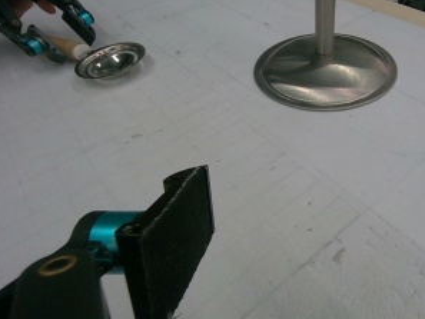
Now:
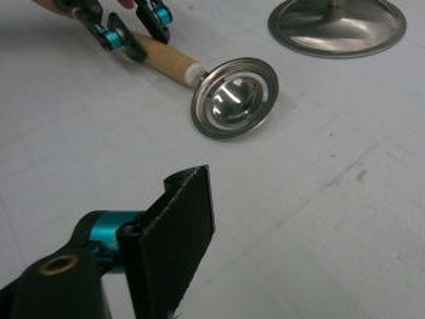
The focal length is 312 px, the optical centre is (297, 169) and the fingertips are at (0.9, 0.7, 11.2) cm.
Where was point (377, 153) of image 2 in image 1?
[357, 227]
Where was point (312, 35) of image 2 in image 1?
[299, 83]
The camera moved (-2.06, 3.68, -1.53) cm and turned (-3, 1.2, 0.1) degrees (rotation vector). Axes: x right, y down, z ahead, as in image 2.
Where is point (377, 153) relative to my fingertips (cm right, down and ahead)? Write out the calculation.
Same point in image 1: (357, 227)
Lens distortion: small
Without the rotation = (357, 227) rotated by (3, -1.2, -0.1) degrees = (350, 210)
Disparity in y = 210 - 153 = 57 px
Pixels from centre = 210 - 169 = 41 px
Depth = (focal length · move down - pixels from centre · move ahead) / disparity = (312 · 3.68 - 41 · (-1.53)) / 57 = (1148.16 - (-62.73)) / 57 = 1210.89 / 57 = 21.2 cm
Right of the camera = (x - centre x) · depth / focal length = (377 - 297) · 21.2 / 312 = 5.4 cm
Down from the camera = (y - centre y) · depth / focal length = (153 - 169) · 21.2 / 312 = -1.1 cm
Offset = (right, down, depth) - fingertips = (5.4, -1.1, 21.2) - (0.9, 0.7, 11.2) = (4.5, -1.8, 10.0) cm
Between the fingers? no
